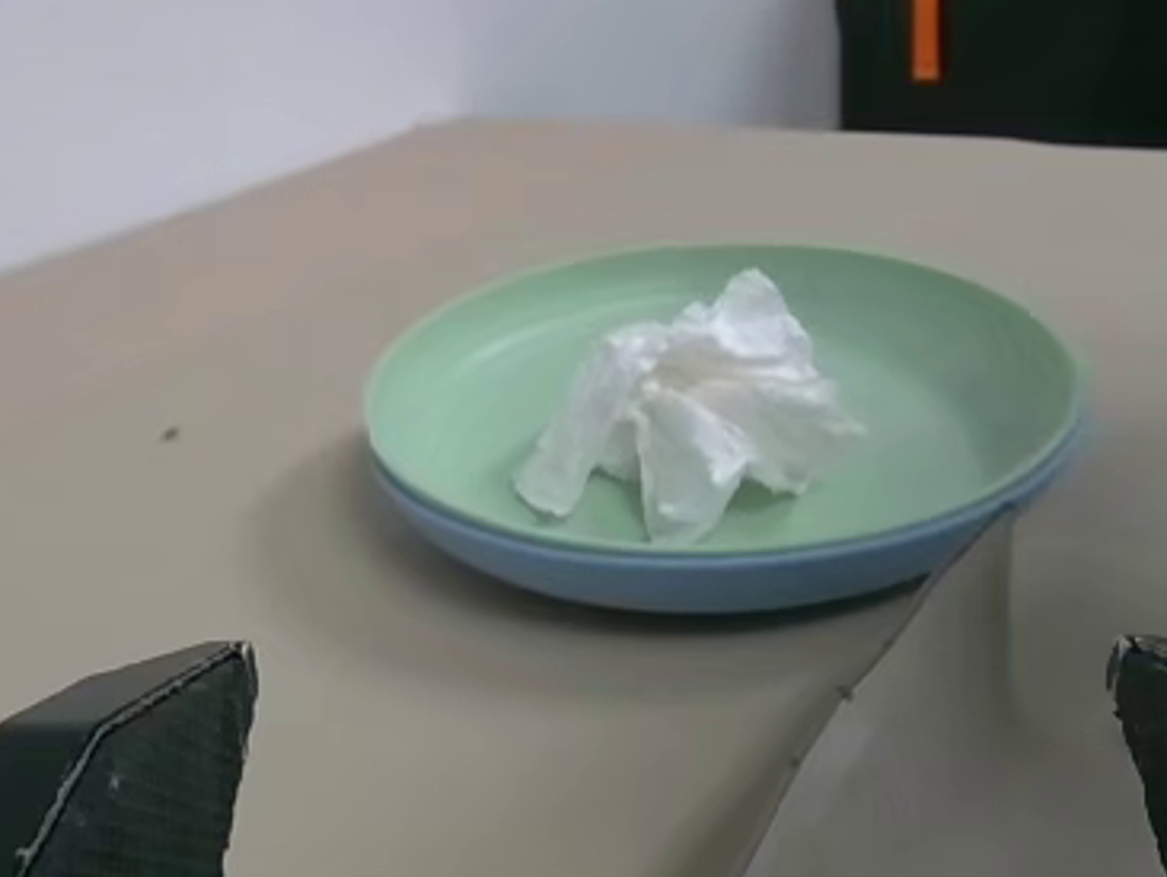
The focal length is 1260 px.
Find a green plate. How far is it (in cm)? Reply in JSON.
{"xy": [961, 387], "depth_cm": 34.2}
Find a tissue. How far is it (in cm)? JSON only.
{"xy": [696, 403], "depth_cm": 31.5}
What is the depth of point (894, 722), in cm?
20.8
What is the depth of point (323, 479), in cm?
36.3
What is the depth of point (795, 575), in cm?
25.9
